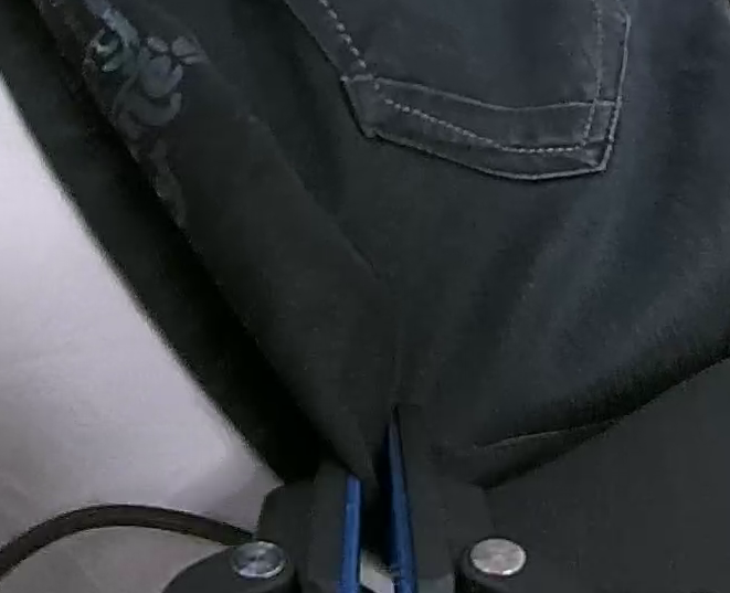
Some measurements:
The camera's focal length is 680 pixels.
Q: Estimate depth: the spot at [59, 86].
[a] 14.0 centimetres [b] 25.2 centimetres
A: a
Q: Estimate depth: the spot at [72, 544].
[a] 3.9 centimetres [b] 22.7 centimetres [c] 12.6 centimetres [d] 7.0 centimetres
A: c
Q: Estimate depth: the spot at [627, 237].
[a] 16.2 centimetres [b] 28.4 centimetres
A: a
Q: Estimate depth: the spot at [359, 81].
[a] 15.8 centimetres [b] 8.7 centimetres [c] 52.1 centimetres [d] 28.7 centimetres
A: a
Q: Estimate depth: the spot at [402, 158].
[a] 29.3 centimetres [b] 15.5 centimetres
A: b
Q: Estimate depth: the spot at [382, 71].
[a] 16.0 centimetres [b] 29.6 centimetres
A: a
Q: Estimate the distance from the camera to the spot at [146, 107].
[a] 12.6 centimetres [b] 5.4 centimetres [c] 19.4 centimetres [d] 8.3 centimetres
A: a
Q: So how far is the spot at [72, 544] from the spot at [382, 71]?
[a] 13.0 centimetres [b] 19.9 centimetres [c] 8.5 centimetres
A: a
